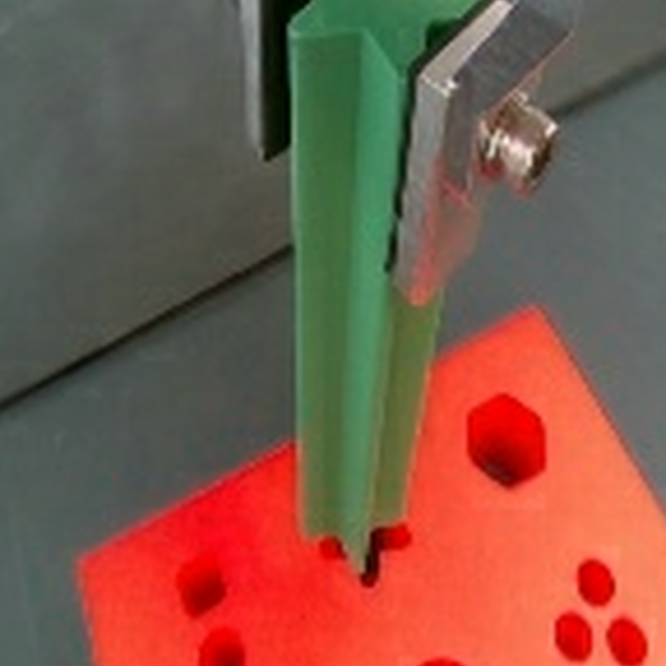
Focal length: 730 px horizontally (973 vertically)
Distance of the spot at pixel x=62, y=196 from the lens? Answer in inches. 15.3 in
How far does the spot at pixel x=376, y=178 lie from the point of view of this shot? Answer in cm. 13.4 cm
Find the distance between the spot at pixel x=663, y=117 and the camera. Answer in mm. 476 mm
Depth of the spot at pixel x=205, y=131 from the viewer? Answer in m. 0.407 m
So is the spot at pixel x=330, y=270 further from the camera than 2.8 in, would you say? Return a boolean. true
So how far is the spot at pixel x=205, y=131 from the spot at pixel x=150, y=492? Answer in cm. 15.3 cm
